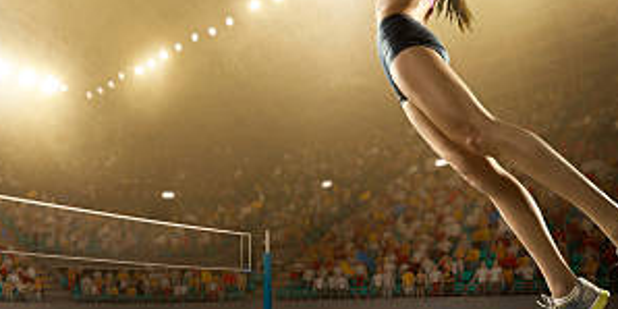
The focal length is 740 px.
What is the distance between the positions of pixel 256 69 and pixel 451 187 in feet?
18.7

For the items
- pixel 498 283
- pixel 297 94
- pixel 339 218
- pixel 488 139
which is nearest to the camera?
pixel 488 139

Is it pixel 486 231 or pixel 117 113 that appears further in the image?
pixel 117 113

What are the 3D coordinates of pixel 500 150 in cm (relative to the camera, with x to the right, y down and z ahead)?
(59, -2, 236)

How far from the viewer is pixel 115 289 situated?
1313 cm

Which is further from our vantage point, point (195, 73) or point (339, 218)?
point (195, 73)

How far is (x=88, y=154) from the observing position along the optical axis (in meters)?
17.9

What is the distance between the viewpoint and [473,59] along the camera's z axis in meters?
14.8

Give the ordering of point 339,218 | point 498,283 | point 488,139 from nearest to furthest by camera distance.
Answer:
1. point 488,139
2. point 498,283
3. point 339,218

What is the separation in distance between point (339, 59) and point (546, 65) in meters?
4.04

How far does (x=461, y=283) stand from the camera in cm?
1063

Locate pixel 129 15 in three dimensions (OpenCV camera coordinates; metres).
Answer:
(-3.66, -2.83, 14.74)

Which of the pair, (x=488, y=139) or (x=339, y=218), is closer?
(x=488, y=139)

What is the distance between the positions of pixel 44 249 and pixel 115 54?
14.9 feet

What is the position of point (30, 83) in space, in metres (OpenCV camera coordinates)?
(-6.67, -1.68, 17.23)

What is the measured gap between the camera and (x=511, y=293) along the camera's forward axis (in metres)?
10.2

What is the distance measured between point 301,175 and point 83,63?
224 inches

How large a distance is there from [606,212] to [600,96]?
12.3 metres

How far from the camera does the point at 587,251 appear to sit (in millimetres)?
9139

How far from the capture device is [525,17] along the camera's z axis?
14.3m

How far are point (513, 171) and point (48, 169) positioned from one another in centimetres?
1102

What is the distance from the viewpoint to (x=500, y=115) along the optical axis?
1426 cm

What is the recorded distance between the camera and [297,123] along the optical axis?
52.3ft
